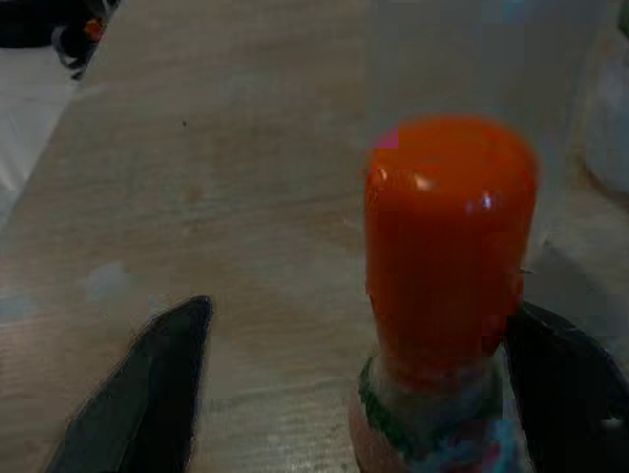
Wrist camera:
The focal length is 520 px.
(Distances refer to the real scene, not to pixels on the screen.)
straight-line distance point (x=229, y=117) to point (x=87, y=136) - 0.08 m
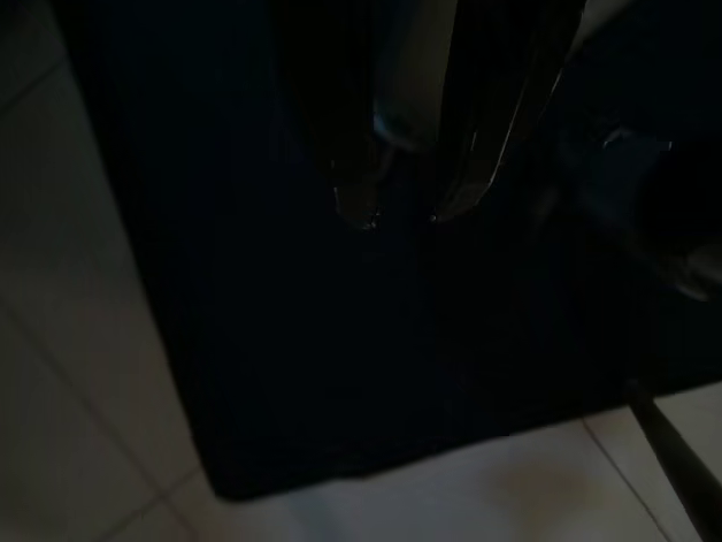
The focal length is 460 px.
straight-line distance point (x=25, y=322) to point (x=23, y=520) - 0.37 m
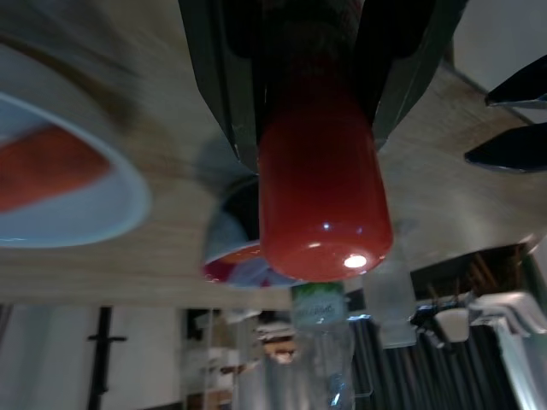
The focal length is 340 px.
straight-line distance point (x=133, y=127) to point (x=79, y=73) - 0.05 m
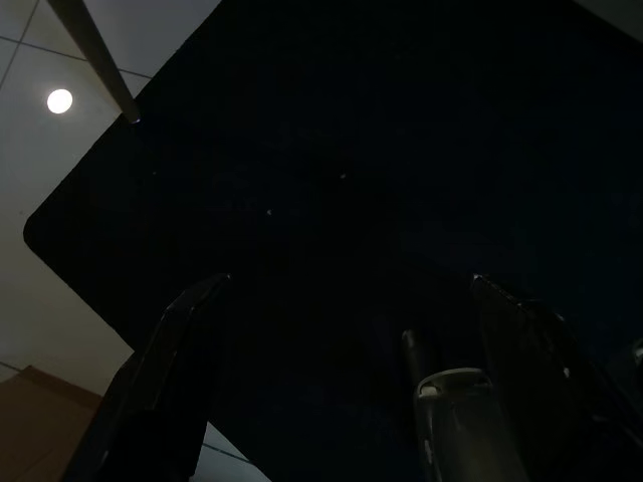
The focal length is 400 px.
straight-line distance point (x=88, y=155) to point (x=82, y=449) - 0.85 m
